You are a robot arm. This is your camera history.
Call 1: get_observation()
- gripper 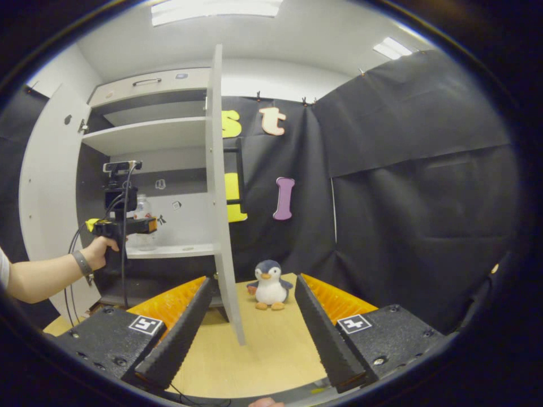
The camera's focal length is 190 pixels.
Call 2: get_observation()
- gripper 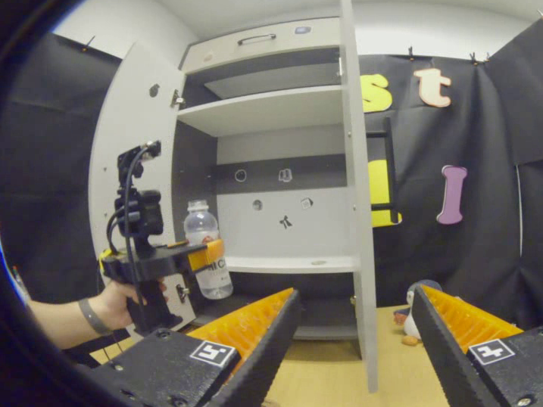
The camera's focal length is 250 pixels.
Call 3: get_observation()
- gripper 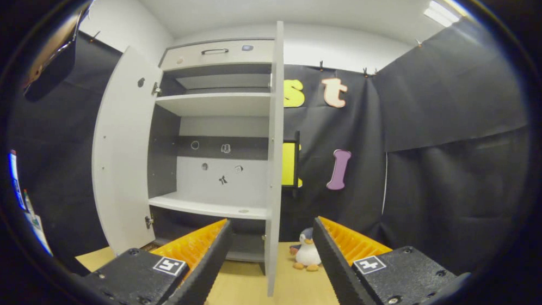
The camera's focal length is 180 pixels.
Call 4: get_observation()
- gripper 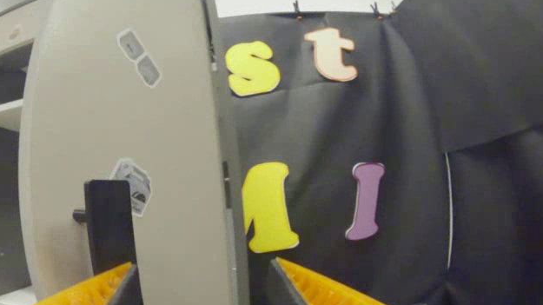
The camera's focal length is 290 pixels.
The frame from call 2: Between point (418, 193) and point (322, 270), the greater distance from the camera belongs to point (418, 193).
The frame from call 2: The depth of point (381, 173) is 907 millimeters.
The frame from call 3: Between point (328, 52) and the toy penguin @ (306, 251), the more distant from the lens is point (328, 52).
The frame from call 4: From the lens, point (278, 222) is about 843 millimeters away.
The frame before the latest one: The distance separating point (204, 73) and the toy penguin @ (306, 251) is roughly 1013 millimeters.
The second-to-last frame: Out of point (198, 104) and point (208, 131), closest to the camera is point (198, 104).
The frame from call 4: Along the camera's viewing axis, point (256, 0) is 1110 millimeters out.
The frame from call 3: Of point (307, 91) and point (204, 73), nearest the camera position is point (204, 73).
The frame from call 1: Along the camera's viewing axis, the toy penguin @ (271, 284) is 705 millimeters out.
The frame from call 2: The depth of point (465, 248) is 817 millimeters.
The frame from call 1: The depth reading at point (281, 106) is 1144 millimeters.
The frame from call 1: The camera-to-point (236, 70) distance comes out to 1186 millimeters.
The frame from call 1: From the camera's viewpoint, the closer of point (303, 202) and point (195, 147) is point (195, 147).
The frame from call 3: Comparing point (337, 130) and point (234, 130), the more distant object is point (337, 130).
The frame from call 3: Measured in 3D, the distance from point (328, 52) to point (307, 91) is 600 millimeters.
